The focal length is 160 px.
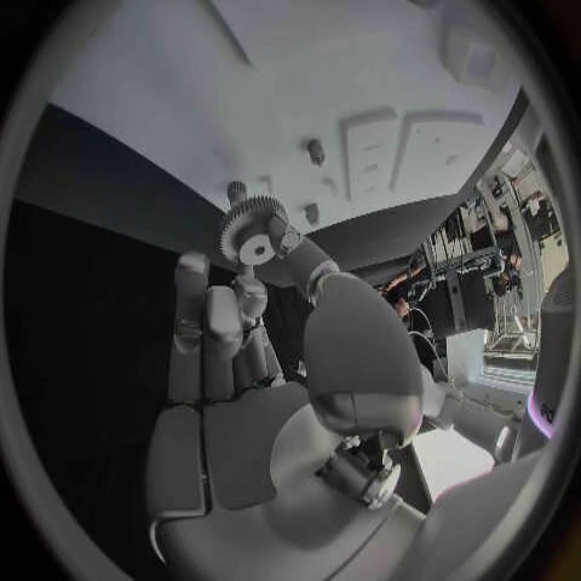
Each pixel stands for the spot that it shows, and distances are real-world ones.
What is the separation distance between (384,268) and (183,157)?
40.76 inches

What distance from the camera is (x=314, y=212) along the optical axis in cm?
21.3

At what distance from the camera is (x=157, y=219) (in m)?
0.175

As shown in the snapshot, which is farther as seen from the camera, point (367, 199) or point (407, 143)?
point (367, 199)

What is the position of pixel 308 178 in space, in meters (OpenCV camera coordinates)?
(0.026, -0.103, 0.171)

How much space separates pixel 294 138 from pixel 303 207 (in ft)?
0.339

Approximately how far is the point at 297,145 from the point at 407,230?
1.192 feet

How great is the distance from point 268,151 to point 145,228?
7.79 inches

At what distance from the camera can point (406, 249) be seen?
1.605 feet

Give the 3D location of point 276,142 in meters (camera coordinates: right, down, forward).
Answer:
(-0.008, -0.105, 0.122)

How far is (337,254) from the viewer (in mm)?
443

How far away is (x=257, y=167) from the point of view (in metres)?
0.145

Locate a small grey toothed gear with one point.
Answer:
(252, 234)

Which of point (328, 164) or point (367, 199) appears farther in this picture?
point (367, 199)

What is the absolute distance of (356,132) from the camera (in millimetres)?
110

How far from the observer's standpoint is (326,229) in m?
0.298

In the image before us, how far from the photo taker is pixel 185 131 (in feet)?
0.296

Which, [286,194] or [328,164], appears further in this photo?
[286,194]
